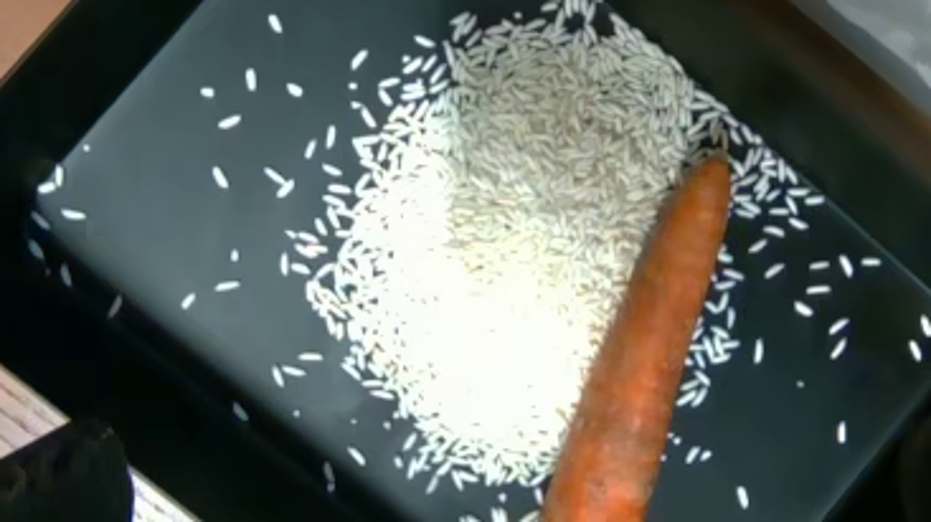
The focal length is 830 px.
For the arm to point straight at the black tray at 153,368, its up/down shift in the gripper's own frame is 8.4 cm down.
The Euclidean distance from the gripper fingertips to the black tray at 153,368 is 17.7 cm.
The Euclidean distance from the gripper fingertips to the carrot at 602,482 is 14.0 cm.
